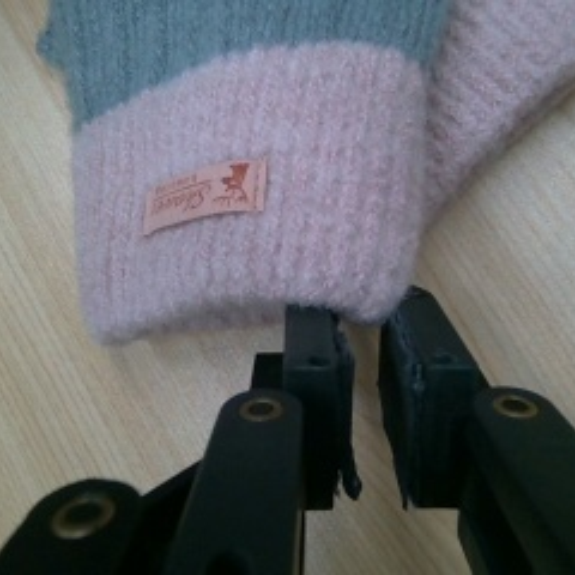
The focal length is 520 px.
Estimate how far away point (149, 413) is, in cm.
13.0
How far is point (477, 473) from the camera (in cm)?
6.8
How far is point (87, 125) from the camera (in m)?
0.127
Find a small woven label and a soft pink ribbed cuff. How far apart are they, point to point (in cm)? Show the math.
Small woven label: at (204, 200), depth ≈ 11.0 cm
Soft pink ribbed cuff: at (259, 204), depth ≈ 10.6 cm
Difference across the image ≈ 1.2 cm
Depth difference = 11.0 - 10.6 = 0.4 cm
Straight-line distance = √(difference across the image² + depth difference²) = √(1.2² + 0.4²) = 1.3 cm
